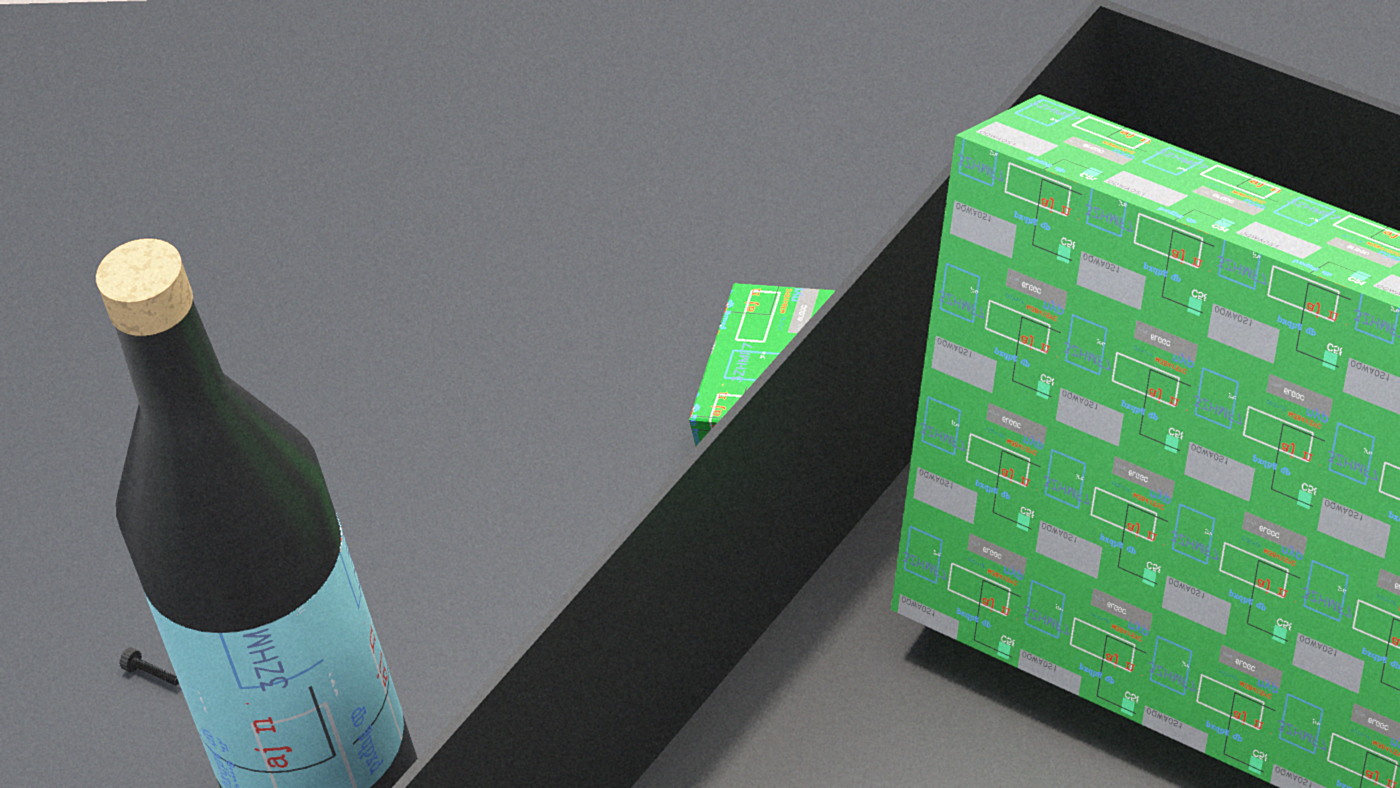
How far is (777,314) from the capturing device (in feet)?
6.186

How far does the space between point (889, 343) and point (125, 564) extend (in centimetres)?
33.8

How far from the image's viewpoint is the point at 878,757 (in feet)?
5.740

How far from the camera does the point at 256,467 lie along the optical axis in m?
1.618

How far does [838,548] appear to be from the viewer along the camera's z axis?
1.825m

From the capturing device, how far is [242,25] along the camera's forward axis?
2.106 meters

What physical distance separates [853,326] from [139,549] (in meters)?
0.306

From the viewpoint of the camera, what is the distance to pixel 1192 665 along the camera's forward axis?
1687mm

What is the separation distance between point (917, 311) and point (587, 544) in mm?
168

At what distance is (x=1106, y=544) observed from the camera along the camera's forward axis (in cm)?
169.3

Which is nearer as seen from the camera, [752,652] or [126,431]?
[752,652]

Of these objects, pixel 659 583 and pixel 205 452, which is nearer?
pixel 205 452

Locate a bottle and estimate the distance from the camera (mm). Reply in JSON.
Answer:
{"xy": [243, 557], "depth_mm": 1624}

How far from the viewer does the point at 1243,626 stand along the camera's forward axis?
166.7 centimetres

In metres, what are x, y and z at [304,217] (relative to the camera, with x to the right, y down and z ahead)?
(-0.175, -0.078, 2.012)

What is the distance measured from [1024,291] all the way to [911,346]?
0.470 feet

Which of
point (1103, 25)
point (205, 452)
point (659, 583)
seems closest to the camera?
point (205, 452)

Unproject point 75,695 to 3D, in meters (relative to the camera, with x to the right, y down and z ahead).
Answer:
(-0.253, 0.122, 1.843)
